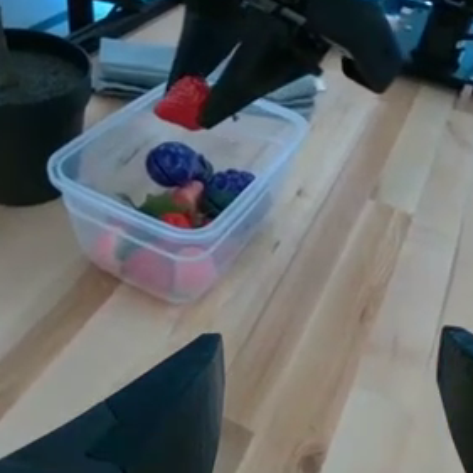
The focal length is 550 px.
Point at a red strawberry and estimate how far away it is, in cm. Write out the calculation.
Position in the image: (182, 103)
Edge pixels: (175, 125), (191, 75)
Size in the image = √((191 − 175)² + (125 − 75)²) = 52 px
True size ≈ 3.2 cm
Distance from the camera = focal length × true size / size in the image = 550 × 3.2 / 52 = 33.8 cm
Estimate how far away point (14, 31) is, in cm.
42.8
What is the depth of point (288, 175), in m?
0.51
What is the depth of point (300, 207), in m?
0.48
